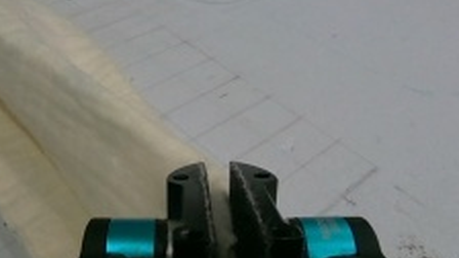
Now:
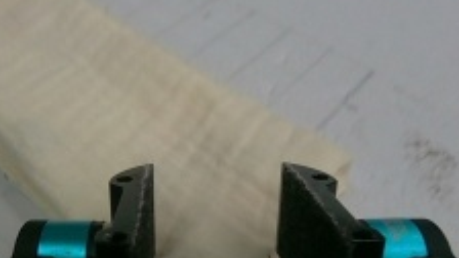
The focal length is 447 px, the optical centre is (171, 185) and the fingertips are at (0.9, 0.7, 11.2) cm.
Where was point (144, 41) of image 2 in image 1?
[158, 115]
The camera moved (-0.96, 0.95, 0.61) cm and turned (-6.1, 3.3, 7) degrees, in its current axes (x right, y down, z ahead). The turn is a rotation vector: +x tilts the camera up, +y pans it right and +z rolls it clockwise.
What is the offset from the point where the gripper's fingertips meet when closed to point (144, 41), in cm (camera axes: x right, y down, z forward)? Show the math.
In image 1: (158, 115)
Lens distortion: small
Without the rotation = (158, 115) rotated by (6.1, -3.3, -7) degrees = (120, 69)
Shift in y = 69 - 41 = 28 px
Pixels from centre = 69 - 185 = -116 px
Depth = (focal length * move down - pixels from centre * move ahead) / shift = (447 * 0.95 - (-116) * 0.61) / 28 = (424.65 - (-70.76)) / 28 = 495.41 / 28 = 17.7 cm
Right of the camera = (x - centre x) * depth / focal length = (144 - 171) * 17.7 / 447 = -1.1 cm
Down from the camera = (y - centre y) * depth / focal length = (41 - 185) * 17.7 / 447 = -5.7 cm
From the fingertips = (right, down, depth) - fingertips = (-1.1, -5.7, 17.7) - (0.9, 0.7, 11.2) = (-2.0, -6.4, 6.5) cm
Is that point where the fingertips would close? no
